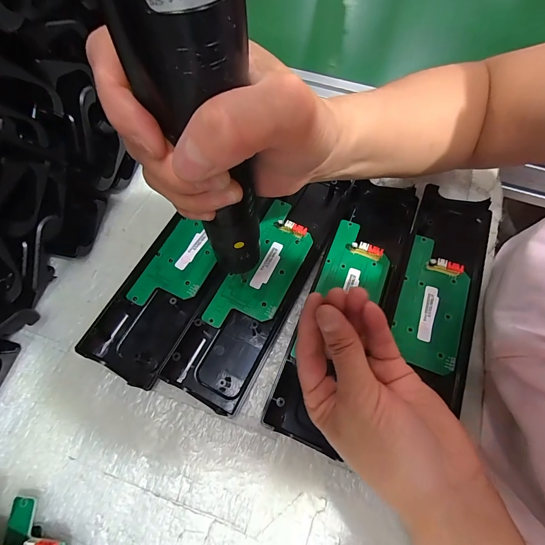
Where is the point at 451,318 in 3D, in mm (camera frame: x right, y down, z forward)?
(149, 38, 256)

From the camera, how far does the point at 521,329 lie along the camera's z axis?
0.174 m

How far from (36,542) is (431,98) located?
0.398m

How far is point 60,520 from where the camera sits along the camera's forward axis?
0.218 meters

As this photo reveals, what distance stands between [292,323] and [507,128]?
224 mm

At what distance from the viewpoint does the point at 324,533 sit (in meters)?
0.210

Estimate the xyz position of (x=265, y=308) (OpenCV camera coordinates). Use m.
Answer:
(-0.006, 0.031, 0.264)

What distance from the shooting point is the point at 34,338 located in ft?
0.879

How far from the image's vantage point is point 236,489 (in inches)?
8.72

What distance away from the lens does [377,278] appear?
27.2cm

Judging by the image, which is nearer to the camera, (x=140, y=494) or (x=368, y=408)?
(x=368, y=408)

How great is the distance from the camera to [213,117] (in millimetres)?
96

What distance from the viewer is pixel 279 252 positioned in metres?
0.284

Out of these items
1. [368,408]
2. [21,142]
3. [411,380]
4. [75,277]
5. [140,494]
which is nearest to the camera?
[368,408]

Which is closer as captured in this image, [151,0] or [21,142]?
[151,0]

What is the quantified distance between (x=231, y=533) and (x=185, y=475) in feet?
0.161

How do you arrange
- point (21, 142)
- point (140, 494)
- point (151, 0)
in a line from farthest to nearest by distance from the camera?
point (21, 142) > point (140, 494) > point (151, 0)

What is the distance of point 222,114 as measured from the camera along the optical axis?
0.096m

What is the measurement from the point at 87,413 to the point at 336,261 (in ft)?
0.791

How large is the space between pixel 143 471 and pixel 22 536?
0.262 ft

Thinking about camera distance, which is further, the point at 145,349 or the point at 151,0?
the point at 145,349

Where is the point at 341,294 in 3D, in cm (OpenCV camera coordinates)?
(4.1, 1.3, 18.0)

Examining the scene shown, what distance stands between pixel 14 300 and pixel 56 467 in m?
0.135
